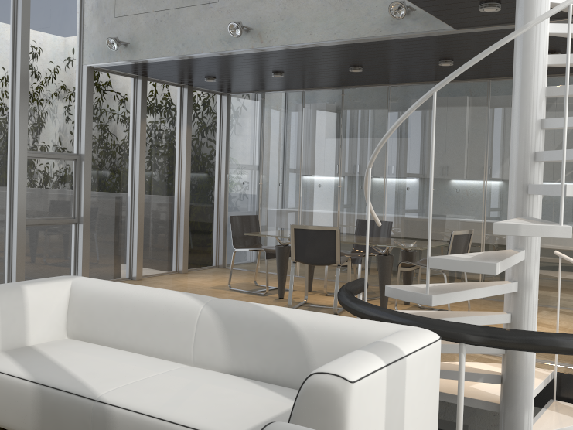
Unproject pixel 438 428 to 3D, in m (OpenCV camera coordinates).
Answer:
(1.49, 2.09, 6.77)

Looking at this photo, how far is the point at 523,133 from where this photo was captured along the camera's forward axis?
4179 millimetres

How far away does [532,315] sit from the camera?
422 centimetres

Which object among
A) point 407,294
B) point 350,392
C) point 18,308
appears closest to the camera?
point 350,392

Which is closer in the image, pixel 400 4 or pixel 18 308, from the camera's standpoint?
pixel 18 308

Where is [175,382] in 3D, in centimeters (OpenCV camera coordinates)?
(-54, 81, 332)

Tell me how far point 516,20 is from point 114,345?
313cm

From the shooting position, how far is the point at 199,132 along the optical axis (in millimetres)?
10182

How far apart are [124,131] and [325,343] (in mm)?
6335

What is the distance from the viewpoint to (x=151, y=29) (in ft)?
25.0

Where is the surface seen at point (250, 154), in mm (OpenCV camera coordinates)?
(-547, -914, 10297)

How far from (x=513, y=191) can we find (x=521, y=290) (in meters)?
0.61

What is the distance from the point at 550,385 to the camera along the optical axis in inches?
207

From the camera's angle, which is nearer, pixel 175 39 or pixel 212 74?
pixel 175 39

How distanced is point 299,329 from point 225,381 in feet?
1.44

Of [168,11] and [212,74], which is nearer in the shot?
[168,11]

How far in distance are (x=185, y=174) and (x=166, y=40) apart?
2.67 m

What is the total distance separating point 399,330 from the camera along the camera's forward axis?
124 inches

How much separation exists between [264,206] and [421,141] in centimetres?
260

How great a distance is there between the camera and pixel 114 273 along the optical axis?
891 cm

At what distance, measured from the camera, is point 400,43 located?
6396 millimetres

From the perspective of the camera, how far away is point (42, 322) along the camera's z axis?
409 centimetres

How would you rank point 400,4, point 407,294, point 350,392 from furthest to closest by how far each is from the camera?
point 400,4, point 407,294, point 350,392
